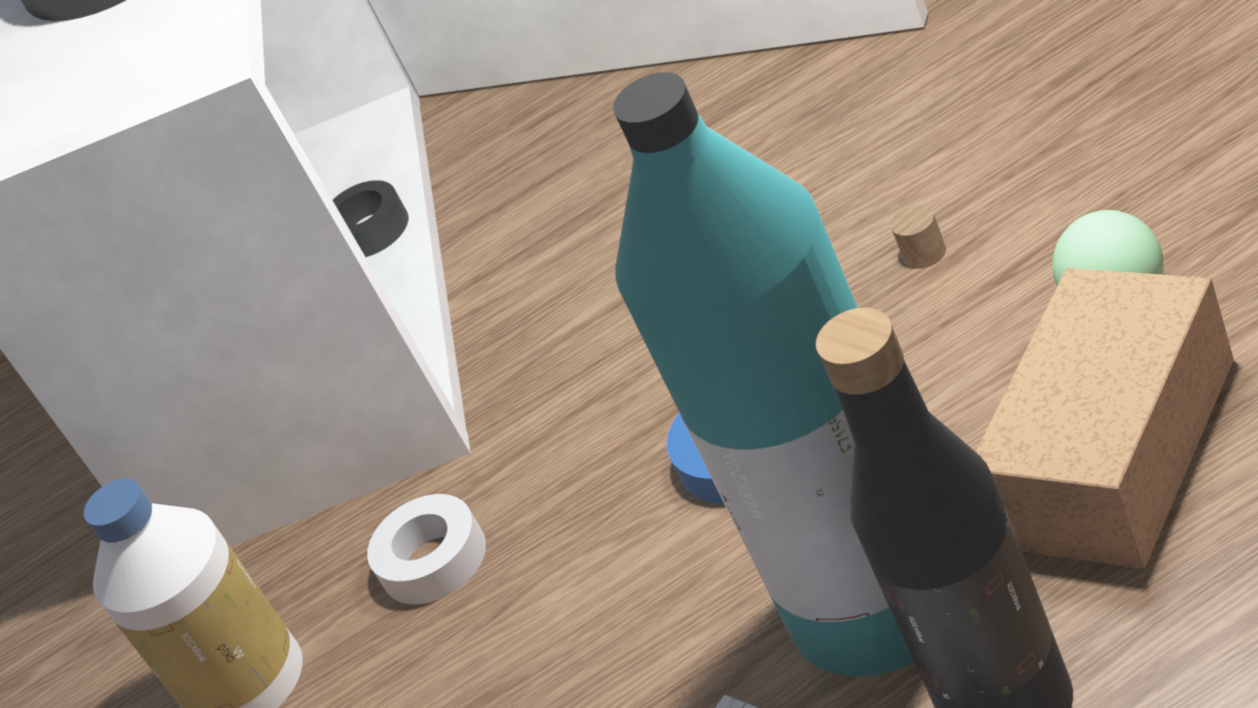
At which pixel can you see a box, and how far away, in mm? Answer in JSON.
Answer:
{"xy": [1107, 412], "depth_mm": 1081}

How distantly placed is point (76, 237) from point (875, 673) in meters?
0.446

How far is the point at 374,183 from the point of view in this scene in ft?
4.819

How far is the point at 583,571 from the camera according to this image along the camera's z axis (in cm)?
121.2

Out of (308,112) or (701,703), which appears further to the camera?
(308,112)

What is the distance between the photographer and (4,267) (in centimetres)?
119.0

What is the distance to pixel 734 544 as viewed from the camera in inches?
46.73

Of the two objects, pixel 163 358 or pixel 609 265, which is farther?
pixel 609 265

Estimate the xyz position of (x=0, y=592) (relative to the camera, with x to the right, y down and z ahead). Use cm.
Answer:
(-36.1, 13.7, 137.2)

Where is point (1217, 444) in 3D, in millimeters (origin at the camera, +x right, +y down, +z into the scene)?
(276, 42, 1120)

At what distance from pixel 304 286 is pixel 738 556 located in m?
0.262

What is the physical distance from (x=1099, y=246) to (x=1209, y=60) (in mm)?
210

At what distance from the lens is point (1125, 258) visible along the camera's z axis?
116.7cm

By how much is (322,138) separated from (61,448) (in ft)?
0.885

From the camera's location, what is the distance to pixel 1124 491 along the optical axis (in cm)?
105.4

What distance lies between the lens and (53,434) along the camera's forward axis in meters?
1.465

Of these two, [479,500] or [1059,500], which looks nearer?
[1059,500]

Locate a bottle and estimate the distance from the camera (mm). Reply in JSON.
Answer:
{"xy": [189, 603], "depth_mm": 1164}

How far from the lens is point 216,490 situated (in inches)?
51.17
